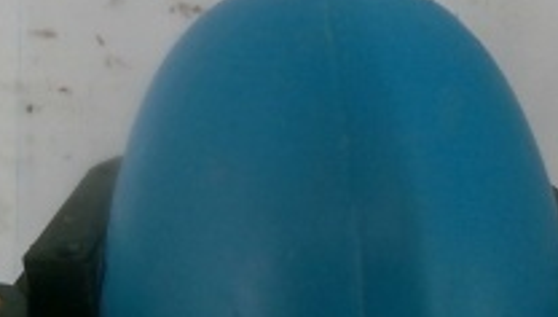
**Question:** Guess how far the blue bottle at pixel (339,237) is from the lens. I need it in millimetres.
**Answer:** Approx. 69 millimetres.

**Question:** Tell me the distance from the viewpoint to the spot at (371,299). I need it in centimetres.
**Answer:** Approx. 6.6 centimetres.

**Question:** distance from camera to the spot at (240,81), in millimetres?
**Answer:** Approx. 81 millimetres.

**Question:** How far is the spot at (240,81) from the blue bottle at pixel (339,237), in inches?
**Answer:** Approx. 1.0 inches.

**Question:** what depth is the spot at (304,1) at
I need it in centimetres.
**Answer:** Approx. 9.1 centimetres.

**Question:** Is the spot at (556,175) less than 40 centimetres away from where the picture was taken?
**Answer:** Yes.

